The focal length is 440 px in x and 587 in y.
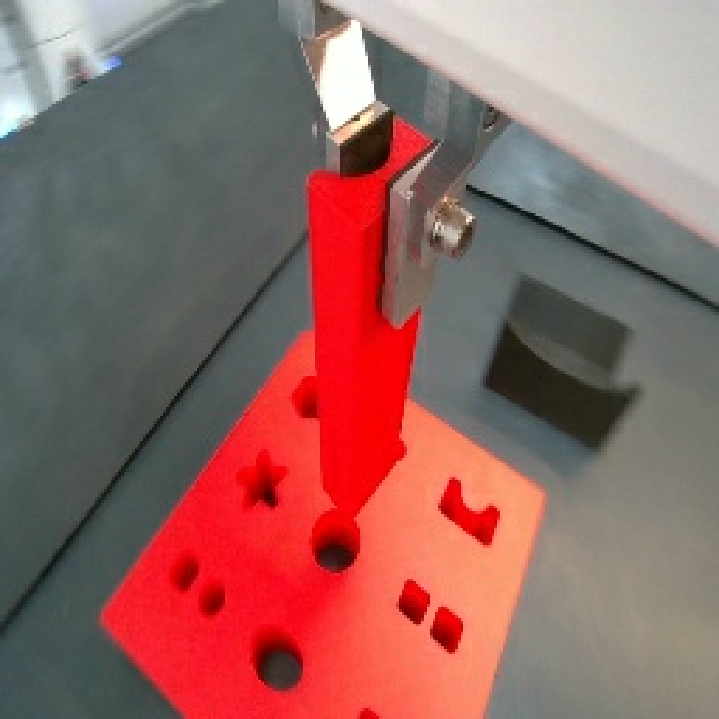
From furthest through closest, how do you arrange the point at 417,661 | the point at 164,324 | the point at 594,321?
the point at 594,321, the point at 164,324, the point at 417,661

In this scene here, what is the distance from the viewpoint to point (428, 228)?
112mm

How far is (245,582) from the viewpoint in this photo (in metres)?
0.29

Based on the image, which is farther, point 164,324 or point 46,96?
point 46,96

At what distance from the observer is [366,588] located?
11.67 inches

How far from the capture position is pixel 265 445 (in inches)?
13.60

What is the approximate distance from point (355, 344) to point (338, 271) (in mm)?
22

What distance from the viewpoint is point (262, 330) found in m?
0.47

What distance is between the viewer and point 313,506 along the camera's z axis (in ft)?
1.06

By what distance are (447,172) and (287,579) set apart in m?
0.25

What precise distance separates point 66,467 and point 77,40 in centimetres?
42.8

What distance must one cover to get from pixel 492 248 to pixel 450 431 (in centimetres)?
25.5

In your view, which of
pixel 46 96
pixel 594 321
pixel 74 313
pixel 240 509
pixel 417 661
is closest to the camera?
pixel 417 661

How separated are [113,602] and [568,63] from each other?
327 millimetres

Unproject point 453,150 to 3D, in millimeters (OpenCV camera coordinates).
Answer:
(24, -38, 103)

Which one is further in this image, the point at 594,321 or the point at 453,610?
the point at 594,321

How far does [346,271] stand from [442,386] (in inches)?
12.86

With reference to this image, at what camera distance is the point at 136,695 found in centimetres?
30.3

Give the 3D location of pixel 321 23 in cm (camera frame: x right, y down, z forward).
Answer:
(-0.7, -6.0, 10.3)

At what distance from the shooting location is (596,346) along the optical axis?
1.474 ft

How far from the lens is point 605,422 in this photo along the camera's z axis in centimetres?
38.9

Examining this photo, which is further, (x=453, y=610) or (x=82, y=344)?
(x=82, y=344)

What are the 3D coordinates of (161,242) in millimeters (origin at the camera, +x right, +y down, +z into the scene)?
(-175, -83, 405)
